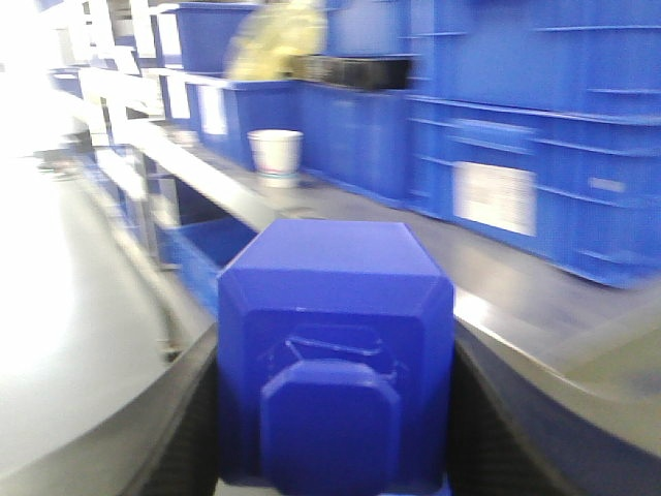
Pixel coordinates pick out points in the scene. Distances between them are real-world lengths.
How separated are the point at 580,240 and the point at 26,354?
6.818ft

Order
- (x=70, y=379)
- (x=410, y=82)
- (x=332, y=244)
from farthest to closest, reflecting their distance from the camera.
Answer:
1. (x=70, y=379)
2. (x=410, y=82)
3. (x=332, y=244)

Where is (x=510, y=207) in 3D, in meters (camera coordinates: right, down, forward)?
(0.216, -0.029, 0.614)

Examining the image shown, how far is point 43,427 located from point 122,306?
82.3 cm

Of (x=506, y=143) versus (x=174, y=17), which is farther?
(x=174, y=17)

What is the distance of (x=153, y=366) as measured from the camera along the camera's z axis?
188.2 centimetres

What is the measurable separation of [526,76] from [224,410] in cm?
55.7

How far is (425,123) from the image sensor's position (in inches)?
27.74

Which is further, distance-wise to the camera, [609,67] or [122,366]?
[122,366]

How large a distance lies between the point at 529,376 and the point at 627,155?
246 mm

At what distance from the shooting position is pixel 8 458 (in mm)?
1438

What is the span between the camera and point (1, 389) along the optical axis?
1.760 meters

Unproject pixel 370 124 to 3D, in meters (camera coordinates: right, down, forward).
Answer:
(0.064, -0.170, 0.811)

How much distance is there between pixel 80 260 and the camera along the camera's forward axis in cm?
286.4

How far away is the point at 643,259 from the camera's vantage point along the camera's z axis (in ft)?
1.703

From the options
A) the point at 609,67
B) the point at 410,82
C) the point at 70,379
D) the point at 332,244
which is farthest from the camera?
the point at 70,379

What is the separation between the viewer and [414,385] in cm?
9.2

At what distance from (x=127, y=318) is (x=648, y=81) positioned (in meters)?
2.176

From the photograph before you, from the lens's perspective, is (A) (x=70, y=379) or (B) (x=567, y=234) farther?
(A) (x=70, y=379)

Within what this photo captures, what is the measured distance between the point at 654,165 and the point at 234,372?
1.720 ft

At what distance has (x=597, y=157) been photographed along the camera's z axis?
509 millimetres

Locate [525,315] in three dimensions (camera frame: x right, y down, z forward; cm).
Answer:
(17.9, 7.7, 47.0)

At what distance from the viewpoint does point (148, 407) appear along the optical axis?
82mm
